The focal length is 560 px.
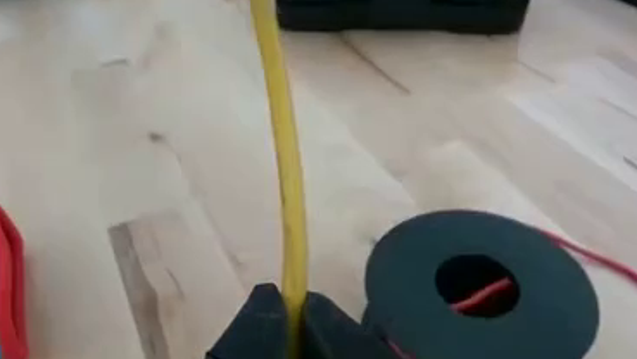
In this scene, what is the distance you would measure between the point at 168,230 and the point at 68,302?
53 mm

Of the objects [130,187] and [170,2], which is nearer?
[130,187]

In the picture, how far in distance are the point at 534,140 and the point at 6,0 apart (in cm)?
41.0

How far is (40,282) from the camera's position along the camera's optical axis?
0.708 feet

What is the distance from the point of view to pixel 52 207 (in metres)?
0.25

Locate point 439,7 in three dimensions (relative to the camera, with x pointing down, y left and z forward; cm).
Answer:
(-10.5, -7.2, 36.4)

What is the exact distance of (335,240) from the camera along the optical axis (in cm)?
23.6

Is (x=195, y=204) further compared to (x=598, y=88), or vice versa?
(x=598, y=88)

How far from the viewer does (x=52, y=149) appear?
0.28 meters

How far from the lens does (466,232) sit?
0.19m

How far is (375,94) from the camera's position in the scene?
32.1 centimetres

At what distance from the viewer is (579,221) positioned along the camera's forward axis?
24.6 cm

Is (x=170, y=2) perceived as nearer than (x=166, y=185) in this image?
No

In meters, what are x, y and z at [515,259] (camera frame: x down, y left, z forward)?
(0.026, -0.061, 0.186)

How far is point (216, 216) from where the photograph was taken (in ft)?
0.81

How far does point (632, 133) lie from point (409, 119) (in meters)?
0.10

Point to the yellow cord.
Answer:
(287, 273)

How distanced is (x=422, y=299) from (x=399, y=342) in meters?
0.02
